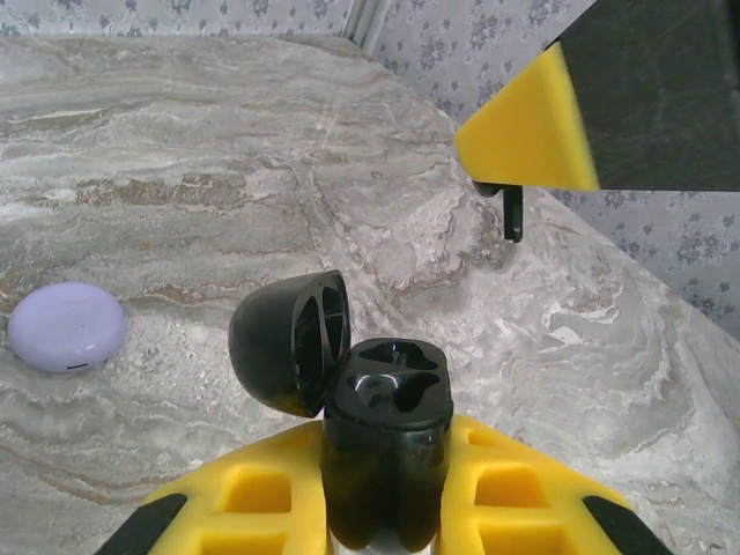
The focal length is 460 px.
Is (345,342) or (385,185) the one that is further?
(385,185)

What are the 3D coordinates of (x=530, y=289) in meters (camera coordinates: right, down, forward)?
(0.146, 0.011, 0.427)

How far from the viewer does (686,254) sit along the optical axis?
0.591 metres

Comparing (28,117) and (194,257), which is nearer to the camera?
(194,257)

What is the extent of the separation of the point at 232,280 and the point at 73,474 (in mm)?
140

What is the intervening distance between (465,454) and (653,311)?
0.510m

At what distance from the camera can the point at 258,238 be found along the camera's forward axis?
1.103 ft

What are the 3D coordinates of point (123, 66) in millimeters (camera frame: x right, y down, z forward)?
(-233, -196, 415)

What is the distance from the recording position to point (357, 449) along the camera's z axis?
6.4cm

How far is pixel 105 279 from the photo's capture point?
0.873 ft

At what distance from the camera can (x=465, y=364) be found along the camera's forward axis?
0.332 m

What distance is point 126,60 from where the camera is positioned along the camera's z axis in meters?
0.424

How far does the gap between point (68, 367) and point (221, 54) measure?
0.411 metres

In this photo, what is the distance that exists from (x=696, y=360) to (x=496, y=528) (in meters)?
0.513

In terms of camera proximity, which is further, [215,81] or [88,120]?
[215,81]

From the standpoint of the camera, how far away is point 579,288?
46.4 cm

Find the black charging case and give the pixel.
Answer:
(386, 406)

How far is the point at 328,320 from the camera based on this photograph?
0.091m
